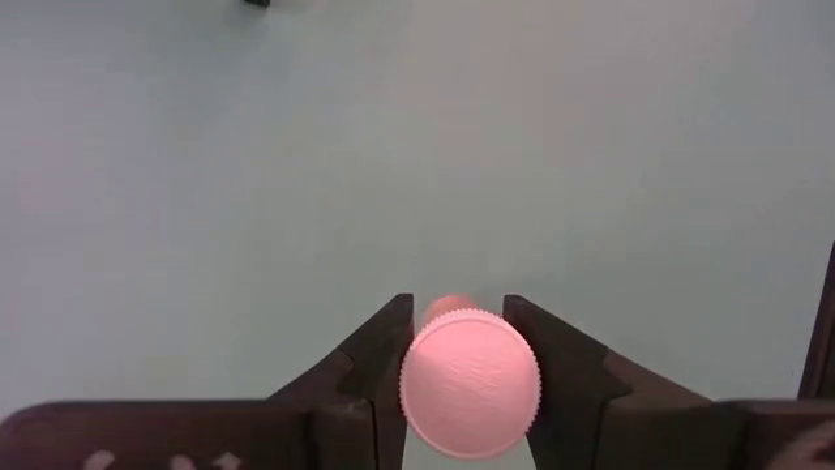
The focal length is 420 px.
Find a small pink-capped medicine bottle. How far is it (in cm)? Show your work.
Location: (471, 371)
Edges: (407, 352), (535, 413)
Size in the image = √((535 - 407)² + (413 - 352)²) = 142 px
Actual size ≈ 2.4 cm
Depth = focal length · actual size / size in the image = 420 · 2.4 / 142 = 7.1 cm
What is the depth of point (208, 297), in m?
0.142
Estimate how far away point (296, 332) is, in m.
0.144
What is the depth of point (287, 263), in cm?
14.5
